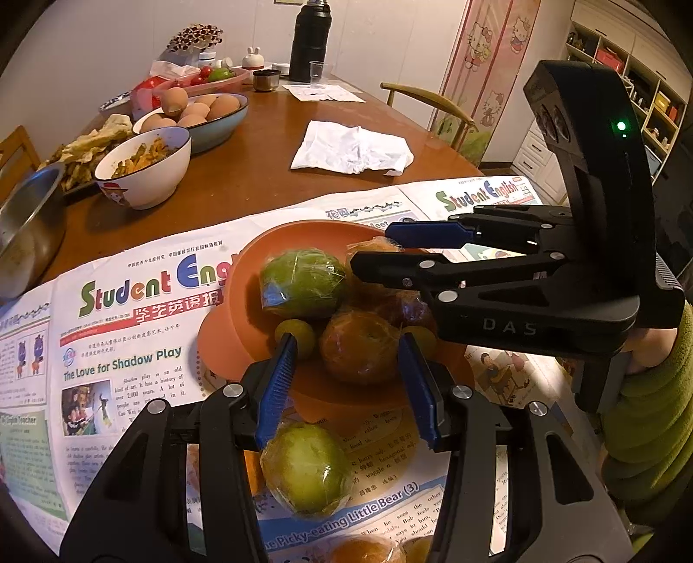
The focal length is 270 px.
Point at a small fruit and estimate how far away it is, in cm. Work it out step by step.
Pixel: (302, 331)
Edge pixels: (279, 324), (313, 348)
Span in the image = √((313 - 279)² + (348 - 324)²) = 42 px
Physical span ≈ 2.4 cm
Depth = focal length × physical span / span in the image = 270 × 2.4 / 42 = 15.4 cm
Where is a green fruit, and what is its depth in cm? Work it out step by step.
Pixel: (302, 284)
Edge pixels: (260, 284), (345, 283)
Span in the image = √((345 - 260)² + (284 - 283)²) = 85 px
Physical span ≈ 4.9 cm
Depth = focal length × physical span / span in the image = 270 × 4.9 / 85 = 15.6 cm
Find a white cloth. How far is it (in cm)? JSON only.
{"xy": [335, 147], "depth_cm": 34.1}
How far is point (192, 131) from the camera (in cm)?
24.8
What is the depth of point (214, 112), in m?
0.294
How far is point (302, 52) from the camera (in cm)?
54.7
